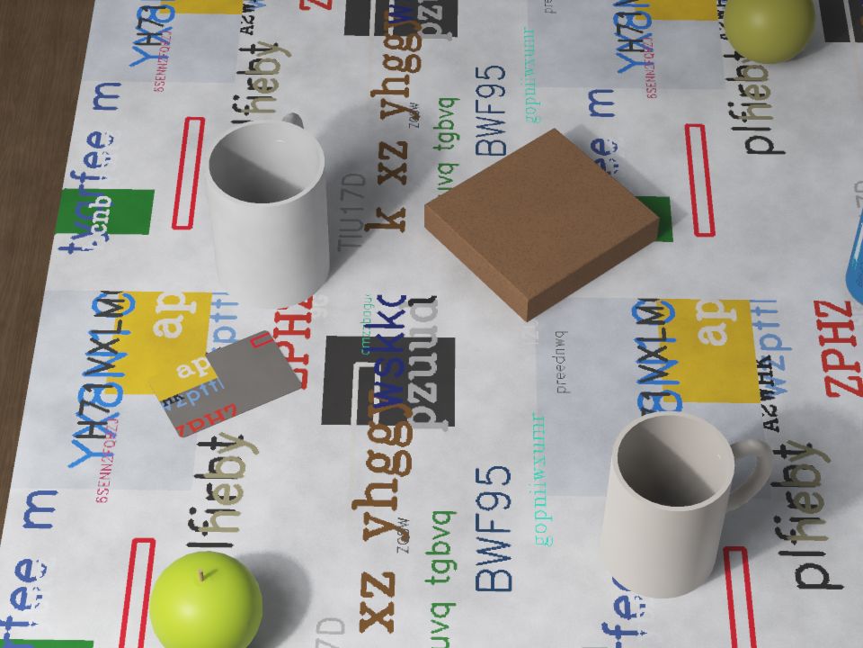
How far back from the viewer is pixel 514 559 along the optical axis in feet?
4.01

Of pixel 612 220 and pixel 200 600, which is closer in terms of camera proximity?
pixel 200 600

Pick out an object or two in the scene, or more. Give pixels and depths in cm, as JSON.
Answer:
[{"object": "mug", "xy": [272, 235], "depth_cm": 128.7}]

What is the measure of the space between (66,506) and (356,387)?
0.20 meters

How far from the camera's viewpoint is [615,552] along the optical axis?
119.4 cm

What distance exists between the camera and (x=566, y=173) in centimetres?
138.9

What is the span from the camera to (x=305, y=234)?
51.19 inches

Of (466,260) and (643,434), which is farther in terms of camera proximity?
(466,260)

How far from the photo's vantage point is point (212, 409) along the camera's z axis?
1.29 meters

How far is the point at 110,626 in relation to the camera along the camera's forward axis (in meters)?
1.19

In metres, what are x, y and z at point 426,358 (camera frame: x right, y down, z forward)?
(-0.003, 0.022, 1.318)

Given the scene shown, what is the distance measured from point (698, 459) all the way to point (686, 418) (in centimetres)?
3.4

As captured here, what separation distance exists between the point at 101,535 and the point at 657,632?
0.34 m

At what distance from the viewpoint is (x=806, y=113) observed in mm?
1461

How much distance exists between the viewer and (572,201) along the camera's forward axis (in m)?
1.37

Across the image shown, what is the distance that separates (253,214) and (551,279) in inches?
7.99

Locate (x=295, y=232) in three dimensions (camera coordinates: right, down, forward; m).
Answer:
(-0.087, -0.058, 1.292)

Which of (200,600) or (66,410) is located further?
(66,410)
